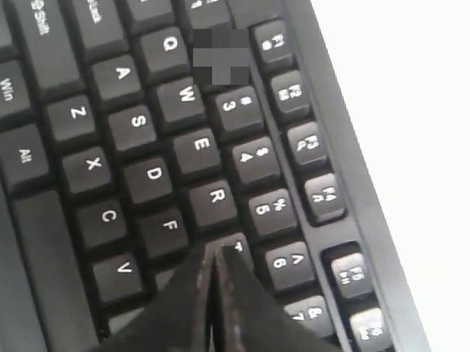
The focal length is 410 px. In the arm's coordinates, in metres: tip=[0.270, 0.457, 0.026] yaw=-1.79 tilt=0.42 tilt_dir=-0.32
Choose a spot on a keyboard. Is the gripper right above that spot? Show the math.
Keyboard: pixel (106, 154)
Spot straight below the gripper: (208, 285)
Gap right in the picture ≈ -0.036 m
Gap up in the picture ≈ 0.044 m
Picture right, in the arm's axes = (cos(yaw), sin(yaw)) = (cos(-1.79), sin(-1.79)) = (-0.217, -0.976)
Picture up, in the arm's axes = (-sin(yaw), cos(yaw)) = (0.976, -0.217)
Move = gap right · picture right + gap up · picture up = -0.036 · (-0.217, -0.976) + 0.044 · (0.976, -0.217) = (0.051, 0.026) m
New position = tip + move = (0.270, 0.457) + (0.051, 0.026) = (0.321, 0.483) m
Length of the move = √(0.051² + 0.026²) = 0.057 m
Lined up (within 0.02 m)? 0.057 ≥ 0.02, so no
